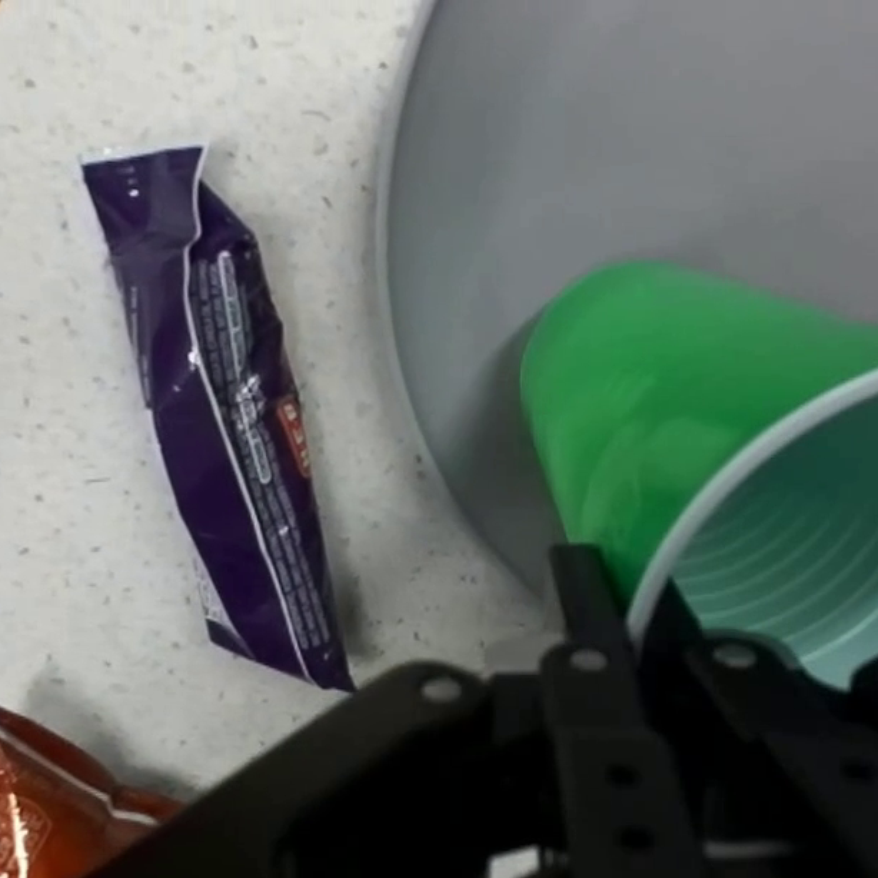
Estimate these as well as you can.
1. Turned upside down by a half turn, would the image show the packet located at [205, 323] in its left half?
no
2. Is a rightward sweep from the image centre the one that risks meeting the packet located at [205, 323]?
no
